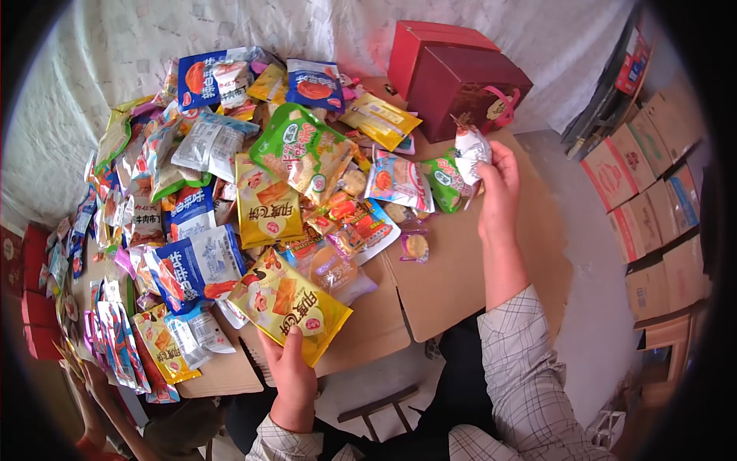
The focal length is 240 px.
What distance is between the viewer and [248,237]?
0.33 m

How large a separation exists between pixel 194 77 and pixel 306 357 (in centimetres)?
52.9

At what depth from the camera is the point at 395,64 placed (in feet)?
1.72

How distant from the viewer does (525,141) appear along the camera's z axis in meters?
1.17

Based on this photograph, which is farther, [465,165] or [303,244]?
[303,244]

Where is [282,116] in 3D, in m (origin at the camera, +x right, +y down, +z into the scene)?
(-0.128, -0.175, 0.355)

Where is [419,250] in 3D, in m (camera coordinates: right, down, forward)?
(0.103, 0.050, 0.390)

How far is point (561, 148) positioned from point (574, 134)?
0.660 ft

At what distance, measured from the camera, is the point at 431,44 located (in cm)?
37.5

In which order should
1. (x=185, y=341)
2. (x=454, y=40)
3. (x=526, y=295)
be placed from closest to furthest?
1. (x=526, y=295)
2. (x=185, y=341)
3. (x=454, y=40)

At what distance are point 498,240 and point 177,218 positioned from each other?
1.640ft

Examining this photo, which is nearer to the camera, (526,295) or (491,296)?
(526,295)

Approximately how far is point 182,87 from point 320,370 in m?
0.58

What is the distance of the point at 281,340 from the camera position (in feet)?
0.92

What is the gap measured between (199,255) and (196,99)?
300 mm

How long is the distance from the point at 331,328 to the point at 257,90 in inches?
16.09

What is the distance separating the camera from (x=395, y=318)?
14.90 inches

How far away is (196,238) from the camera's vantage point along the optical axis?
29.6 centimetres

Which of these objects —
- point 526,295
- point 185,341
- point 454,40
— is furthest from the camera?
point 454,40

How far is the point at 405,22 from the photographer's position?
16.04 inches

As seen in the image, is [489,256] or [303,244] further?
[303,244]

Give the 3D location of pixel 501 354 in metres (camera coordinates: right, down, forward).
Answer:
(0.203, 0.190, 0.250)

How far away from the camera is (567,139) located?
3.811 ft
